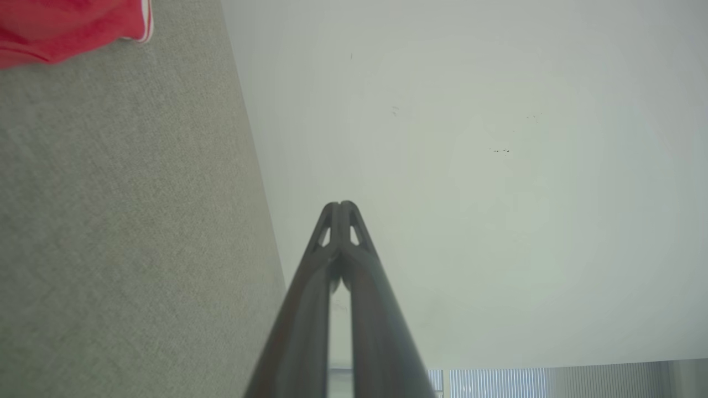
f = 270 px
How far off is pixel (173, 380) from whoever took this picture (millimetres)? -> ~204 millimetres.
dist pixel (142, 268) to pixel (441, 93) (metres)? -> ~0.550 metres.
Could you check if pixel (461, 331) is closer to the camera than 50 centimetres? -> No.
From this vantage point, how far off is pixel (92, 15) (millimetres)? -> ~114 millimetres.
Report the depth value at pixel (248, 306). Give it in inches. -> ~13.5 inches.
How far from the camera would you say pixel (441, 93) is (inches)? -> ~21.5 inches.
